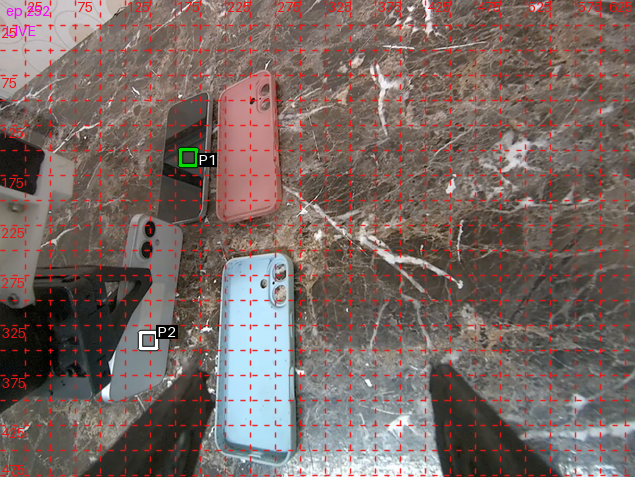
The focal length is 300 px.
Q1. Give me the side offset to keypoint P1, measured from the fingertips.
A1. Left 15.2 cm.

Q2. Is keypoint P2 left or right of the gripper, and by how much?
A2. Left 15.9 cm.

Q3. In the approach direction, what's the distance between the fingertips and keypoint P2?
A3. 13.8 cm.

